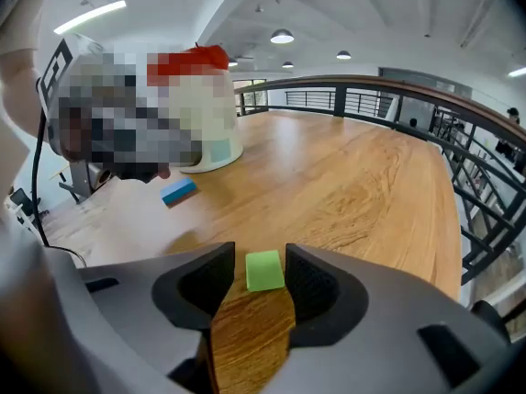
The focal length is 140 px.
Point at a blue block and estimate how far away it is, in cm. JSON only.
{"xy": [179, 191], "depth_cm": 22.1}
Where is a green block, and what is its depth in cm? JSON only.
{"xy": [265, 272], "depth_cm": 10.9}
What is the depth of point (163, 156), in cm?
10.3
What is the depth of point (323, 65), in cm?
510.5
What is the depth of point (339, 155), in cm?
30.0
